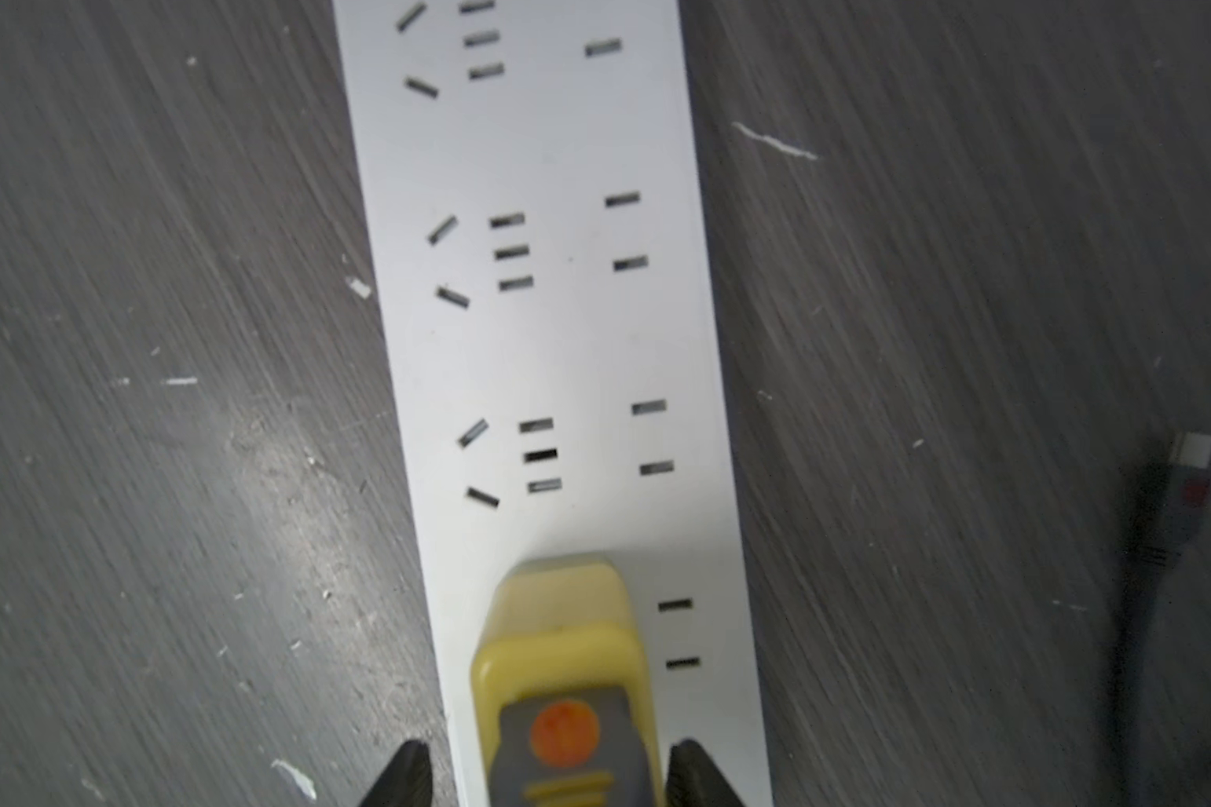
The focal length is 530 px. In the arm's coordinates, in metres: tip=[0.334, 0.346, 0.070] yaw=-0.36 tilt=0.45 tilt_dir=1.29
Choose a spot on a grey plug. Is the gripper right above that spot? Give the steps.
Grey plug: at (572, 797)
Spot straight below the gripper: (570, 654)
Gap right in the image ≈ 0.002 m
Gap up in the image ≈ 0.014 m (measured in the arm's xy plane; from this camera angle, the point appears below the landing spot)
Image right, in the arm's axes = (cos(yaw), sin(yaw)) = (cos(-0.36), sin(-0.36)) = (0.936, -0.352)
Image up, in the arm's axes = (-sin(yaw), cos(yaw)) = (0.352, 0.936)
Move = gap right × image right + gap up × image up = 0.002 × (0.936, -0.352) + 0.014 × (0.352, 0.936) = (0.007, 0.012) m
New position = tip + move = (0.334, 0.346) + (0.007, 0.012) = (0.341, 0.358) m
Distance to move = √(0.007² + 0.012²) = 0.014 m
Lined up (within 0.02 m)? 0.014 < 0.02, so yes
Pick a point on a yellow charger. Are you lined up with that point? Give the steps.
Yellow charger: at (559, 632)
Spot straight below the gripper: (570, 654)
Gap right in the image ≈ 0.000 m
Gap up in the image ≈ 0.029 m
Image right, in the arm's axes = (cos(yaw), sin(yaw)) = (cos(-0.36), sin(-0.36)) = (0.936, -0.352)
Image up, in the arm's axes = (-sin(yaw), cos(yaw)) = (0.352, 0.936)
Move = gap right × image right + gap up × image up = 0.000 × (0.936, -0.352) + 0.029 × (0.352, 0.936) = (0.010, 0.027) m
New position = tip + move = (0.334, 0.346) + (0.010, 0.027) = (0.344, 0.373) m
Distance to move = √(0.010² + 0.027²) = 0.029 m
Lined up (within 0.02 m)? 0.029 ≥ 0.02, so no
